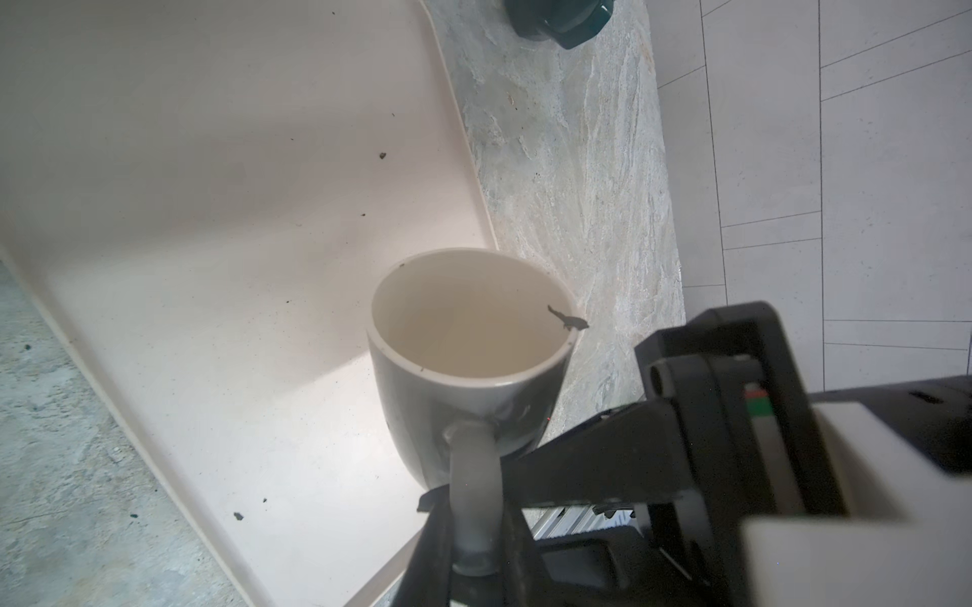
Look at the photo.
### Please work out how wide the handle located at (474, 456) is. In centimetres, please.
1.4 centimetres

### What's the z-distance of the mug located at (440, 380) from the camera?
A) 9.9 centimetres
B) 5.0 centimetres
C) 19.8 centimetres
A

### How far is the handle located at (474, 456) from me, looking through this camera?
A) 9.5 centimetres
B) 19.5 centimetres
A

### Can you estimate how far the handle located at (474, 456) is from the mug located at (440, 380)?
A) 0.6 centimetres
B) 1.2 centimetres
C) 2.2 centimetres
C

